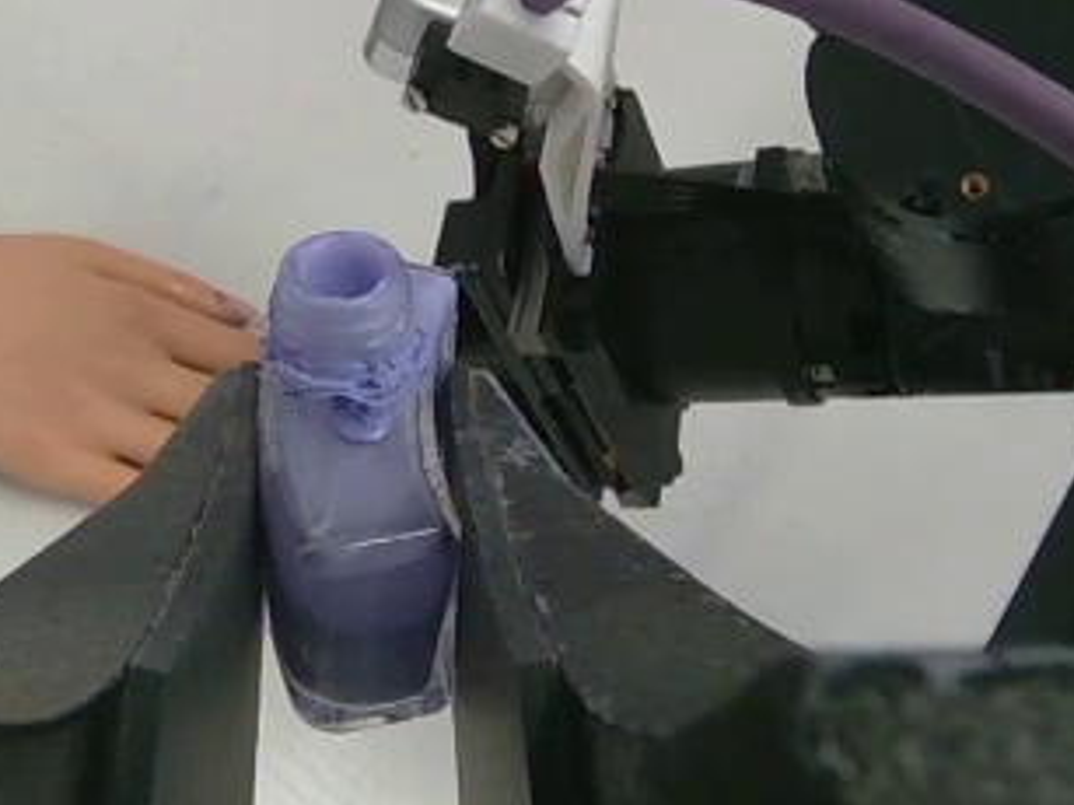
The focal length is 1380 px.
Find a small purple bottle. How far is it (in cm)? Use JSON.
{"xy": [358, 484], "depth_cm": 11.9}
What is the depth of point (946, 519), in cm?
47.2
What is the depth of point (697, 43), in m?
0.584
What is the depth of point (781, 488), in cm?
46.9
